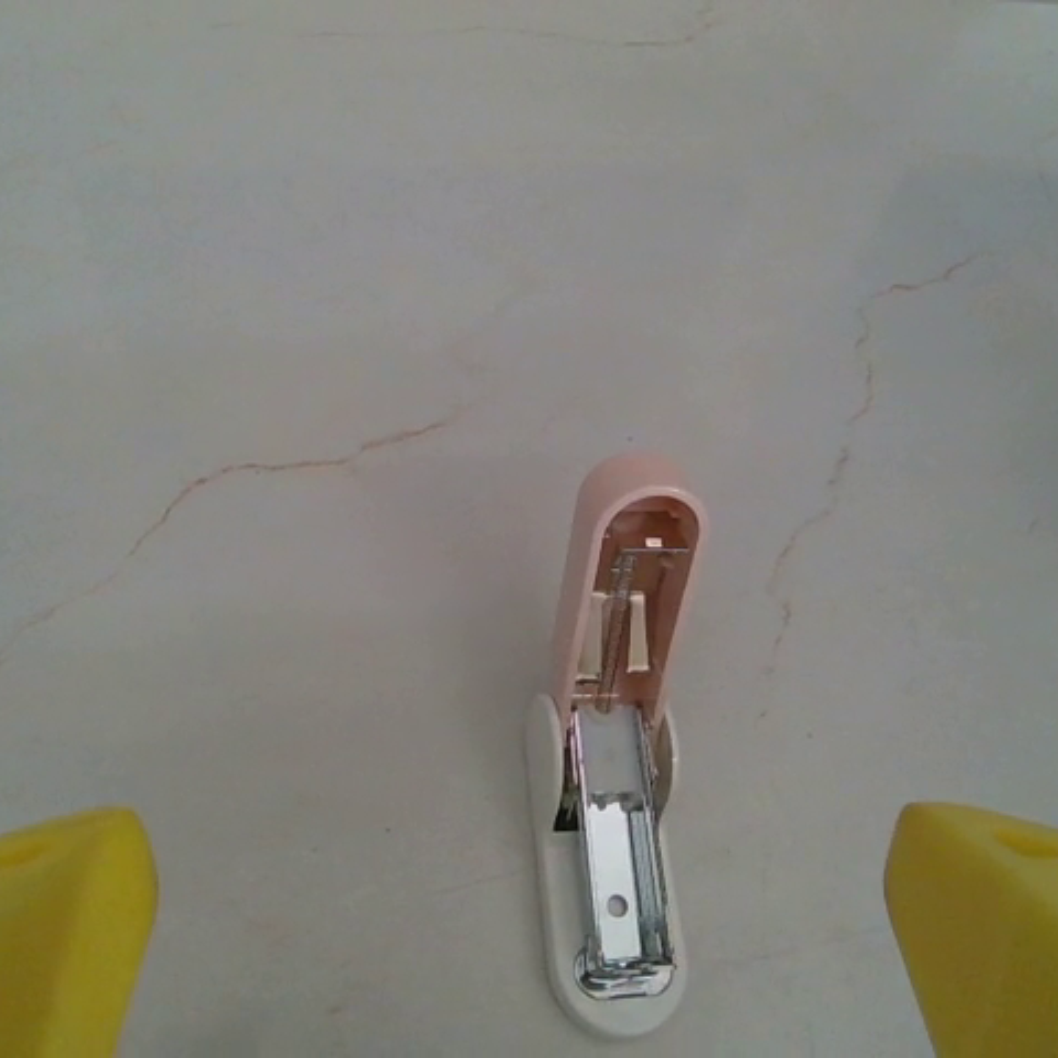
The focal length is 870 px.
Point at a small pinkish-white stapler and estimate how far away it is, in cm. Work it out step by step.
Pixel: (600, 739)
Endpoints: (526, 742), (674, 748)
Span in the image = √((674 - 526)² + (748 - 742)²) = 148 px
Actual span ≈ 3.2 cm
Distance = focal length × actual span / span in the image = 870 × 3.2 / 148 = 18.8 cm
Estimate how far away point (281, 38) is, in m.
0.35
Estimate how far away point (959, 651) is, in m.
0.23
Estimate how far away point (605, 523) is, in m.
0.16
